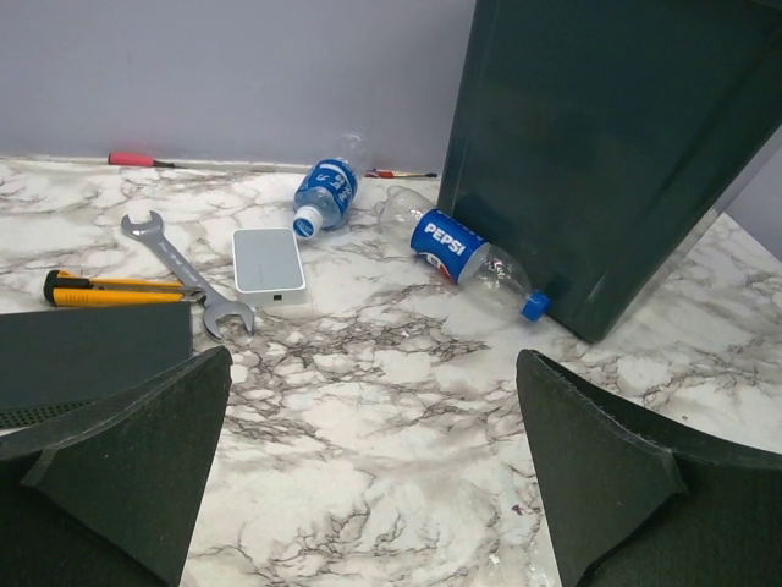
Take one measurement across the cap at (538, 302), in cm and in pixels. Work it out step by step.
True span ≈ 3.1 cm
Endpoints: (529, 318), (544, 293)
Apparent span = √((544 - 529)² + (318 - 293)²) = 29 px
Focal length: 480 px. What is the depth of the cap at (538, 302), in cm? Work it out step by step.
Distance from the camera = focal length · true span / apparent span = 480 · 3.1 / 29 = 51.3 cm
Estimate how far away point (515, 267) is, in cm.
52.7
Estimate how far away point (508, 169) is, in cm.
49.7
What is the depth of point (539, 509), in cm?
38.8
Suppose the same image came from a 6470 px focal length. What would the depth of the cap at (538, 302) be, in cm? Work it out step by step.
Distance from the camera = focal length · true span / apparent span = 6470 · 3.1 / 29 = 691.6 cm
